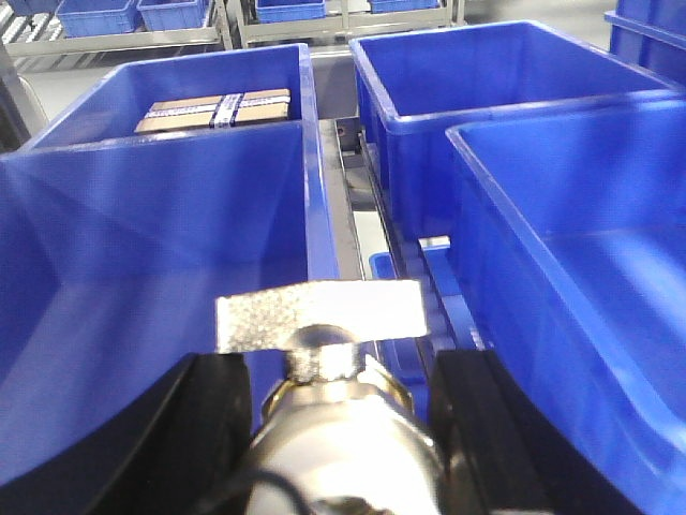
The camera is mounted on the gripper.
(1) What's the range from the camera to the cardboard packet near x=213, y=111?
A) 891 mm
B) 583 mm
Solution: A
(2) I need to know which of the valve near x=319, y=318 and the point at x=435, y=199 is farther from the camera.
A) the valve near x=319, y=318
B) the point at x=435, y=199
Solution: B
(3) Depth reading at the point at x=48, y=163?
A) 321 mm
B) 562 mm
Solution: B
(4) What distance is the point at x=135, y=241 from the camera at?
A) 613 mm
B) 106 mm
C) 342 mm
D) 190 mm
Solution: A
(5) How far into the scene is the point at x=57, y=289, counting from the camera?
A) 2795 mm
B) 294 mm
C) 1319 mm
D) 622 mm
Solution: D
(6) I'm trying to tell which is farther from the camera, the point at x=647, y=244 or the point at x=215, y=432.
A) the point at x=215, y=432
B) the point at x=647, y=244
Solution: B
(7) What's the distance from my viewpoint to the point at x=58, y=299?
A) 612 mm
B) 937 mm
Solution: A
